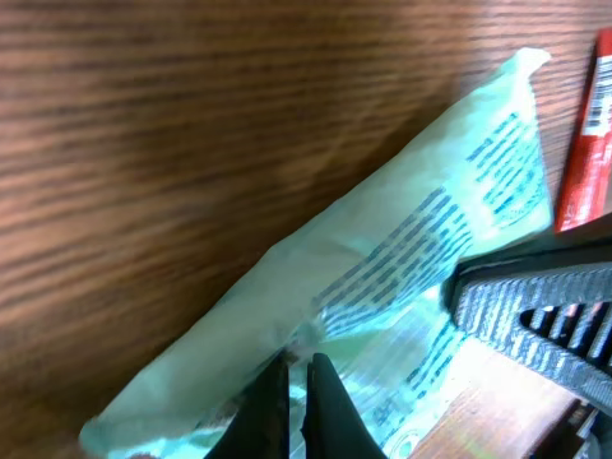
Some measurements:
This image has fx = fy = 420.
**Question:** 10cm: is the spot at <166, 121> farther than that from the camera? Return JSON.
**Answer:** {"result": false}

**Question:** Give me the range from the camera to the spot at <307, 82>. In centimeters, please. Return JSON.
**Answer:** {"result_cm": 8.8}

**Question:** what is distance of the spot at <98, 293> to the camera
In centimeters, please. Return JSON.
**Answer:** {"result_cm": 7.4}

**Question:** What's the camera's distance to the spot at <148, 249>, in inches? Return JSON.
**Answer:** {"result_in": 3.0}

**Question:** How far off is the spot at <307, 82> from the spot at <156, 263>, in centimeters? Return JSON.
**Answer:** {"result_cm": 4.8}

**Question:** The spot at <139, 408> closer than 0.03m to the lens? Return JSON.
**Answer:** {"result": false}

